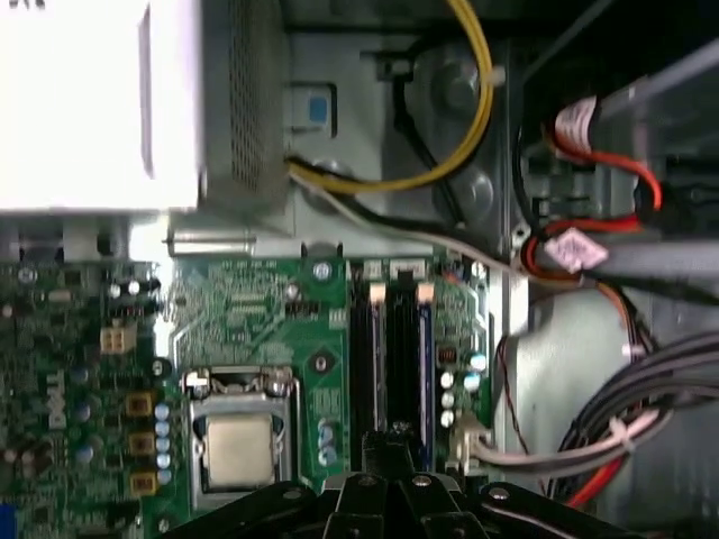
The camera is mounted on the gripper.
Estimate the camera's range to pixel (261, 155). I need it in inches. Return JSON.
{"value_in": 4.7}

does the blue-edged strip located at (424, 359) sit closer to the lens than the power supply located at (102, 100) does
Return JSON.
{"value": false}

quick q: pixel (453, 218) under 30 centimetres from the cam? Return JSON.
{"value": true}

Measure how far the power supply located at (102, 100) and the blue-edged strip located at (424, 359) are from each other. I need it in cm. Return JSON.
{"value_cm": 15.8}

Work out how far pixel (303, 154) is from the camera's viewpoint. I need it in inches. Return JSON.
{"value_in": 8.5}

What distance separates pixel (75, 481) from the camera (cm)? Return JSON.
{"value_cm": 20.5}

